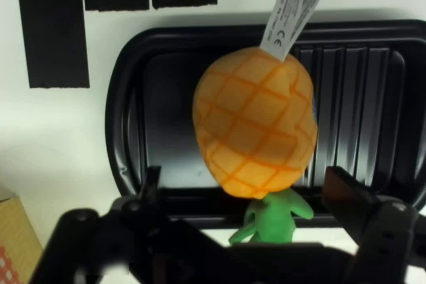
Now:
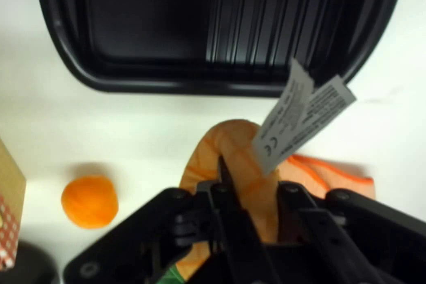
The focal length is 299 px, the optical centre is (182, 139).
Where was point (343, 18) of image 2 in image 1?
[400, 141]
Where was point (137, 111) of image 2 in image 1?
hidden
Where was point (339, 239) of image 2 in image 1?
on the gripper
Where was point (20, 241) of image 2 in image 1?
out of view
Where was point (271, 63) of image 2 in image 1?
hidden
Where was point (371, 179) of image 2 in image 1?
out of view
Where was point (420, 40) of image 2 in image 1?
out of view
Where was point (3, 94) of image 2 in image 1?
hidden
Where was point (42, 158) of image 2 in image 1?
out of view
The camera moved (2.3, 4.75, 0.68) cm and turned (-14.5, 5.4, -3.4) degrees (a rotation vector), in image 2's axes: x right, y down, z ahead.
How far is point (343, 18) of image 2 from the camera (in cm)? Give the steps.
Same point in image 1: (400, 141)
Lens distortion: small
Corrected for the turn = (400, 141) rotated by (14.5, -5.4, 3.4) degrees = (366, 78)
Parallax in y = 78 - 18 = 60 px
Pixels from centre = 78 - 139 = -61 px
Depth = (focal length × move down - pixels from centre × move ahead) / parallax = (299 × 4.75 - (-61) × 0.68) / 60 = (1420.25 - (-41.48)) / 60 = 1461.73 / 60 = 24.4 cm
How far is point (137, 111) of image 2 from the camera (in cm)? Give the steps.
Same point in image 1: hidden, so can't triangulate
Depth by eye ≈ 28.8 cm
